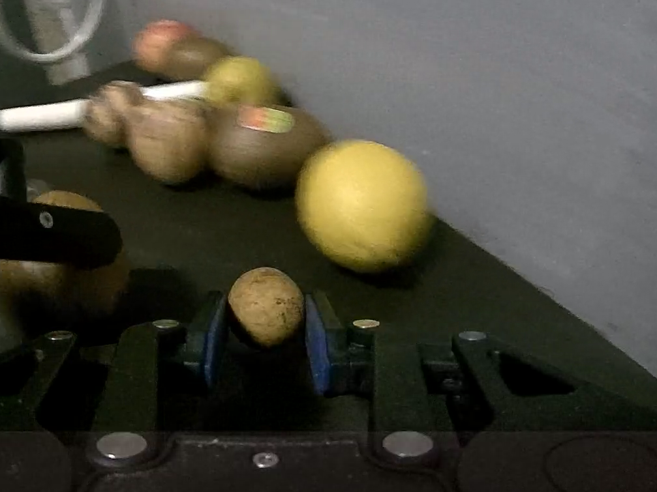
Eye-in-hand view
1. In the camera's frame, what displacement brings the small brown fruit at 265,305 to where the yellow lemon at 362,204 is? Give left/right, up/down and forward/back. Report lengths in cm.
right by 3.8, then up by 2.7, then forward by 5.3
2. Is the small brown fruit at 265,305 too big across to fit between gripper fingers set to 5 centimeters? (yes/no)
No.
